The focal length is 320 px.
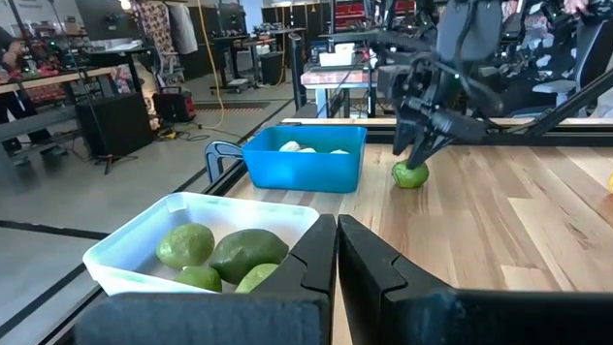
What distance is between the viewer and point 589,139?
1.806ft

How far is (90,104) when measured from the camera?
3.089m

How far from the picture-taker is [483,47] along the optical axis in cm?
32.1

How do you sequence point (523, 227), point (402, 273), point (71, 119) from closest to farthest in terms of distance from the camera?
point (402, 273) < point (523, 227) < point (71, 119)

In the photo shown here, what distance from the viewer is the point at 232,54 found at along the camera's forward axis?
5387 mm

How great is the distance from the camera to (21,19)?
3255mm

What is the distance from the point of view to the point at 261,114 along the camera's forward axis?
4231 mm

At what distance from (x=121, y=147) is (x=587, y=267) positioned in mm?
3822

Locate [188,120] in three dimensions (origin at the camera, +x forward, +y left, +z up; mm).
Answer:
(4242, 1585, 697)

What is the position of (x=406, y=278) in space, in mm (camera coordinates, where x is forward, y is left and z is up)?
(62, -20, -21)

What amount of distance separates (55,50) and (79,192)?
1756 mm

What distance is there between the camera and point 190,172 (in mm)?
2800

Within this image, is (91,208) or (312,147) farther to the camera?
(91,208)

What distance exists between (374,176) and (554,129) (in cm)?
38.2

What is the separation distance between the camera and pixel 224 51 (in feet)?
17.531

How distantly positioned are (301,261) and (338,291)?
246mm

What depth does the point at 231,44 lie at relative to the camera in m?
5.293

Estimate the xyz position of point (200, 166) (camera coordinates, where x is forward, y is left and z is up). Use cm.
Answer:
(292.5, 98.5, 5.8)

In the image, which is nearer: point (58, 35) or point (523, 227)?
point (523, 227)

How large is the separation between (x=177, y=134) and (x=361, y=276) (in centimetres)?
412.2

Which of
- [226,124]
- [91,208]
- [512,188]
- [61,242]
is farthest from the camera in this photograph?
[226,124]

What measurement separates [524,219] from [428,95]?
192 millimetres

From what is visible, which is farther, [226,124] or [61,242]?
[226,124]
